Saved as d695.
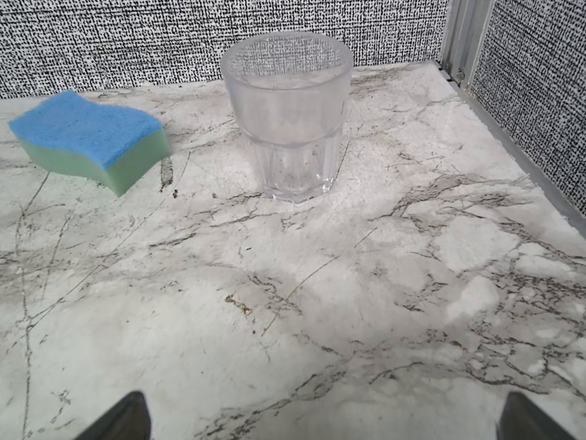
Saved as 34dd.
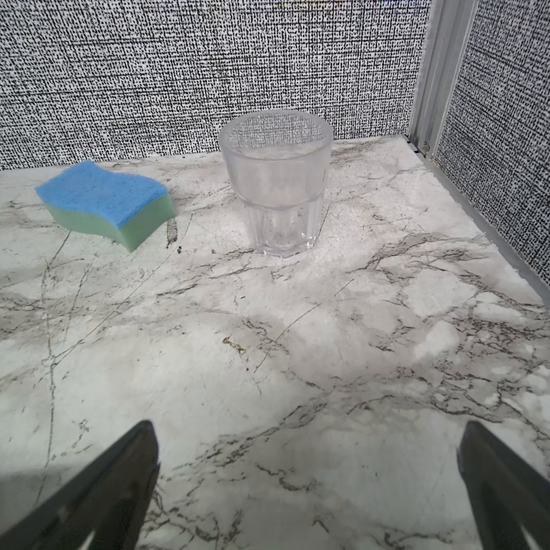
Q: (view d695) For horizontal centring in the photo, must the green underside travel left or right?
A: right
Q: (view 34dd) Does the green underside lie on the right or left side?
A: left
